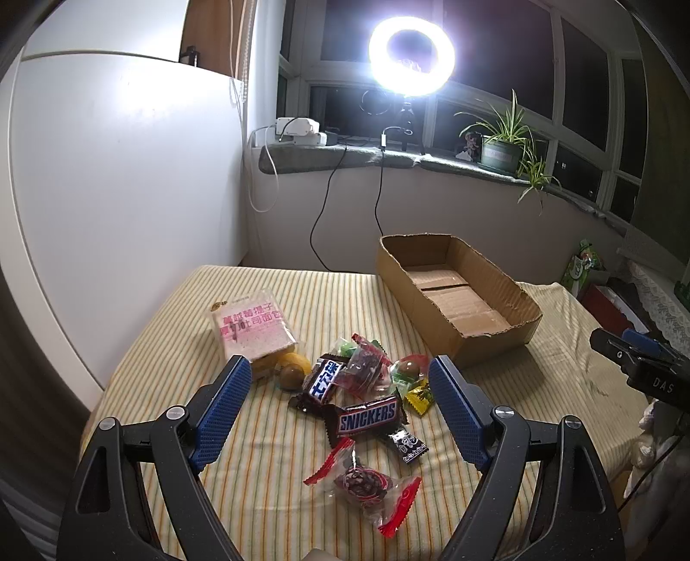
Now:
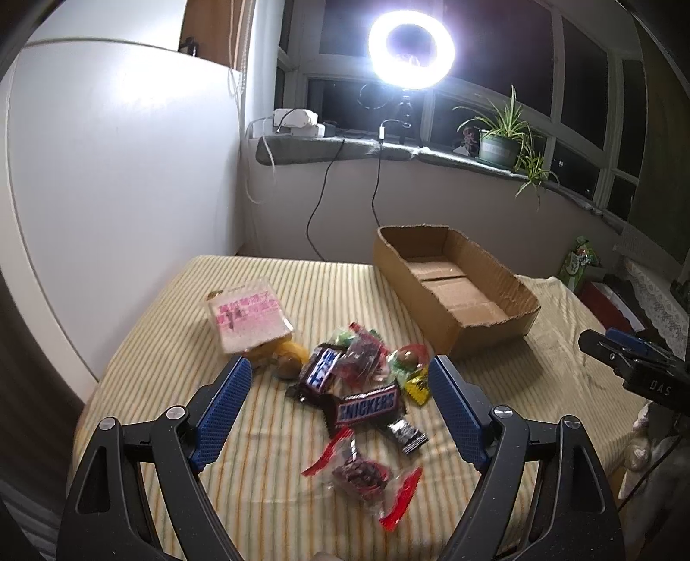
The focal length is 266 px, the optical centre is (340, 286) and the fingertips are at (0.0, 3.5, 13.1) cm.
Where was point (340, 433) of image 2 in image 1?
[342, 443]
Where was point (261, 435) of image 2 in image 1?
[265, 444]
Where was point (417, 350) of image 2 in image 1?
[418, 361]
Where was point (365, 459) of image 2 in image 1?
[366, 469]
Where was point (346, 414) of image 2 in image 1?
[347, 425]
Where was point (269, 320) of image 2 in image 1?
[272, 331]
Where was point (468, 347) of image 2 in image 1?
[470, 356]
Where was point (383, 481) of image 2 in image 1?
[382, 490]
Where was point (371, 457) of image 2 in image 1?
[372, 466]
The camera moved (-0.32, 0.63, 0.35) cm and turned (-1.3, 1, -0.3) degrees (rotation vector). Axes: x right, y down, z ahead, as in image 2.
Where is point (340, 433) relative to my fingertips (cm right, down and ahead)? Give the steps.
In image 1: (342, 443)
Lens distortion: too large to triangulate
Estimated depth: about 19.6 cm
Right of the camera: about 0.1 cm
Down from the camera: about 12.1 cm
Offset = (right, down, depth) - fingertips = (0.1, 12.1, 19.6) - (0.0, 3.5, 13.1) = (0.1, 8.6, 6.5) cm
Between the fingers? no
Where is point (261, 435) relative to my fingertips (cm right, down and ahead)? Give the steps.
In image 1: (265, 444)
Lens distortion: too large to triangulate
Estimated depth: about 20.0 cm
Right of the camera: about -6.9 cm
Down from the camera: about 13.1 cm
Offset = (right, down, depth) - fingertips = (-6.9, 13.1, 20.0) - (0.0, 3.5, 13.1) = (-6.9, 9.6, 6.9) cm
Between the fingers? no
